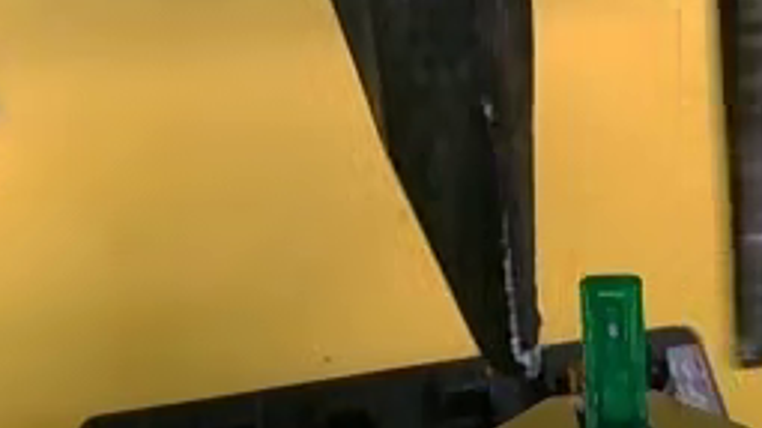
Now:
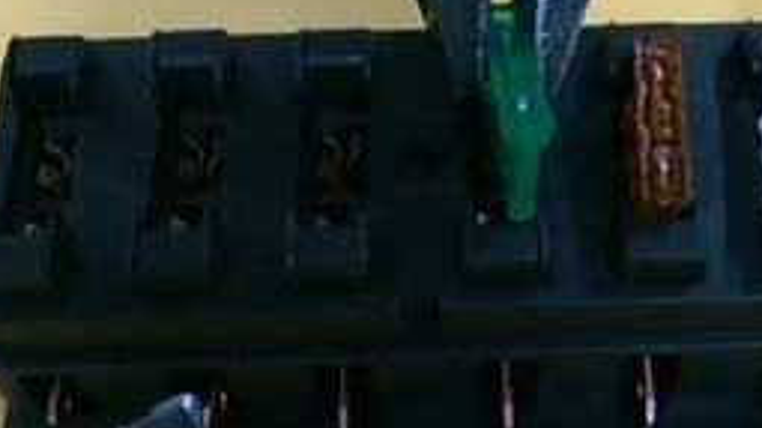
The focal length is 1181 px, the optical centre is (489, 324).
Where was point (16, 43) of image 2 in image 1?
[91, 422]
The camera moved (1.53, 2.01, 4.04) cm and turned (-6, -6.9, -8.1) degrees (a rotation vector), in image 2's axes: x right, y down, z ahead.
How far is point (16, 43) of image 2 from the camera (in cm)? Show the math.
Match in image 1: (91, 422)
Lens distortion: small
With the camera's turn undone = (91, 422) rotated by (6, 6.9, 8.1) degrees = (243, 252)
Shift in x = 243 - 16 = 227 px
Pixels from centre = 243 - 489 = -246 px
Depth = (focal length * move right - pixels from centre * move ahead) / shift = (1181 * 1.53 - (-246) * 4.04) / 227 = (1806.93 - (-993.84)) / 227 = 2800.77 / 227 = 12.3 cm
